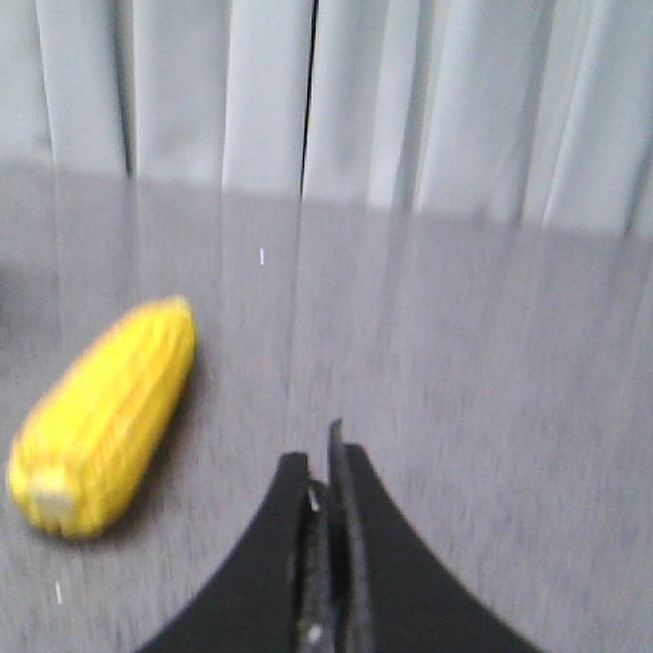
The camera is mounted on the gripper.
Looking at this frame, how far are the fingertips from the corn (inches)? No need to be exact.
7
